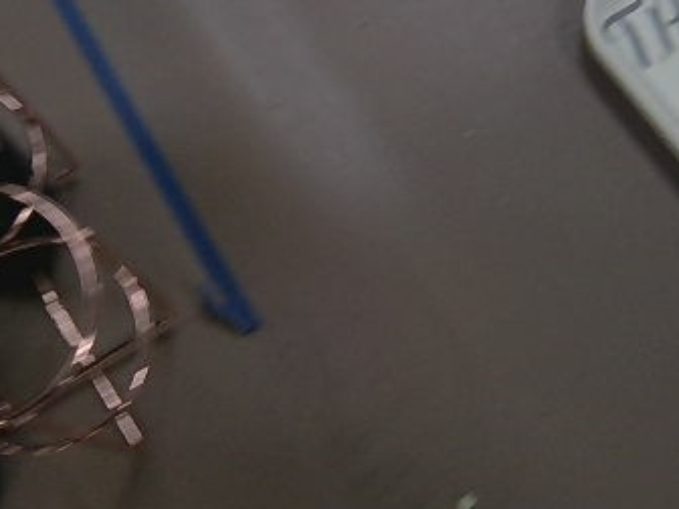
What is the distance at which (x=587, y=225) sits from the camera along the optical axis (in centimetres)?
41.4

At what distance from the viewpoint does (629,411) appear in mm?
387

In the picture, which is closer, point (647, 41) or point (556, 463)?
point (556, 463)

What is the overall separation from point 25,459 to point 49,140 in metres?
0.149

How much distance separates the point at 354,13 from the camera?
45.7cm

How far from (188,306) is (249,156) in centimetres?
7.6

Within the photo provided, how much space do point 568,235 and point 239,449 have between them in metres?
0.170

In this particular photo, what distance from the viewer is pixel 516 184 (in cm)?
42.2

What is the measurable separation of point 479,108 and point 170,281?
16.1 cm

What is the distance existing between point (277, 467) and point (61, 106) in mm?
204

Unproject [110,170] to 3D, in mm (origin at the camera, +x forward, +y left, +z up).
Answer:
(440, 107, 39)

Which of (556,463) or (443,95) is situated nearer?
(556,463)

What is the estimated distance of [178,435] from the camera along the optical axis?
398 millimetres

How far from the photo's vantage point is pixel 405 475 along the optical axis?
0.385 metres

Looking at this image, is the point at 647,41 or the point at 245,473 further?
the point at 647,41

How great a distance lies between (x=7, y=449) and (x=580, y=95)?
0.298 m

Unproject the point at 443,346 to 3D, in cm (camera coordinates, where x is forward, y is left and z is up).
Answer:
(40.1, -4.4, -3.9)

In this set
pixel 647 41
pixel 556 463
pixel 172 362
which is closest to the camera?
pixel 556 463

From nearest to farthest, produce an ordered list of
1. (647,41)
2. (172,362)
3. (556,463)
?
(556,463)
(172,362)
(647,41)

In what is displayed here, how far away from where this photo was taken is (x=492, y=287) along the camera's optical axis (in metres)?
0.408

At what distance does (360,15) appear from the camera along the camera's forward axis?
45.6 centimetres

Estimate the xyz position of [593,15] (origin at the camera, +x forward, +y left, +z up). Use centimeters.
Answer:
(44.0, -11.6, 11.0)

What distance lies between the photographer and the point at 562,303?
1.323 ft
